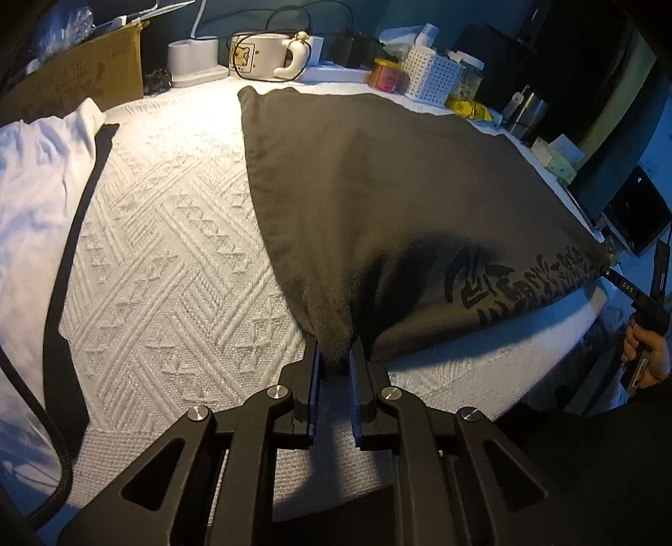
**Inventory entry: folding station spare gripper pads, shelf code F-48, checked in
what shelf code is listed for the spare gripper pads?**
The spare gripper pads are listed under shelf code F-48.

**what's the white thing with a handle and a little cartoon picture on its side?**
It's a mug.

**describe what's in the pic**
A black gripper holds the edge of a dark garment laid on a white textured cover, with a mug, a cardboard box and other household items along the back and a hand holding another black device at the right.

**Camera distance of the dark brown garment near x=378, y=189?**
176 millimeters

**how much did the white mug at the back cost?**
Can't tell from a photo.

